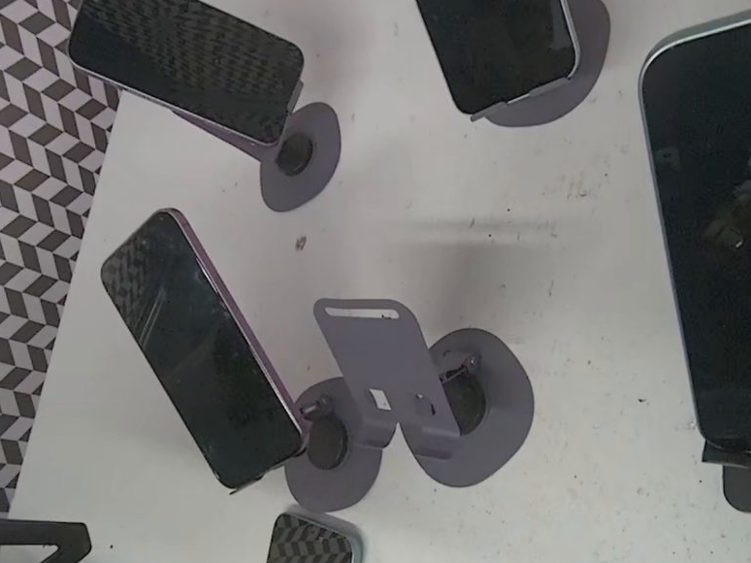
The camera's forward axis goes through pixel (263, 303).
Estimate the offset from the camera to the dark phone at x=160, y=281 in metres, expressed along x right, y down, z forward.

[-0.087, -0.024, 0.367]

